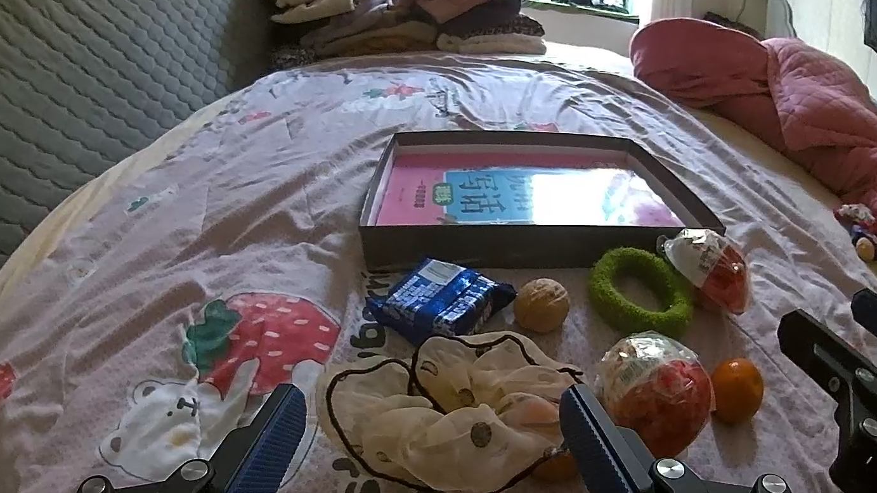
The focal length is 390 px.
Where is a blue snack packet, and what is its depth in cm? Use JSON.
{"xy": [444, 298], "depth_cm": 22.0}
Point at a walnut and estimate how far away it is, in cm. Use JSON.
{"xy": [543, 300], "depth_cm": 21.9}
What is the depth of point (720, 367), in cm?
18.3
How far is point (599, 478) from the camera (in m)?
0.08
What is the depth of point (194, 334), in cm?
22.9
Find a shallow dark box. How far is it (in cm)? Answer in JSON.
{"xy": [391, 246], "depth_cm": 27.8}
